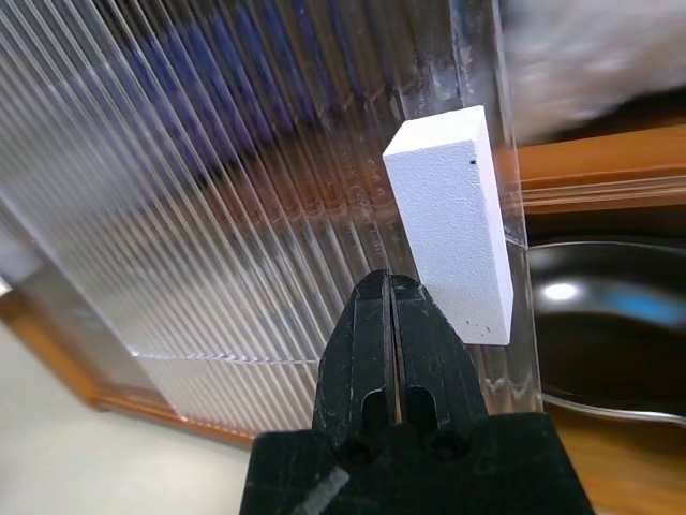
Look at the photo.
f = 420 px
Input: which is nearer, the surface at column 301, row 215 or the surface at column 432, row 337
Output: the surface at column 432, row 337
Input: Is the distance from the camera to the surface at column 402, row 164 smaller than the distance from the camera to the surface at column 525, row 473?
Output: no
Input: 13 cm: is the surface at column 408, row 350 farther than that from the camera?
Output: no
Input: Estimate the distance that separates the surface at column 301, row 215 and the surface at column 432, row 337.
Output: 9.4 cm
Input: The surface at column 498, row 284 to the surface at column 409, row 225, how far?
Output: 2.4 cm
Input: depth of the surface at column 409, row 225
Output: 9.7 cm
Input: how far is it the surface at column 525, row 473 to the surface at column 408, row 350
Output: 2.8 cm
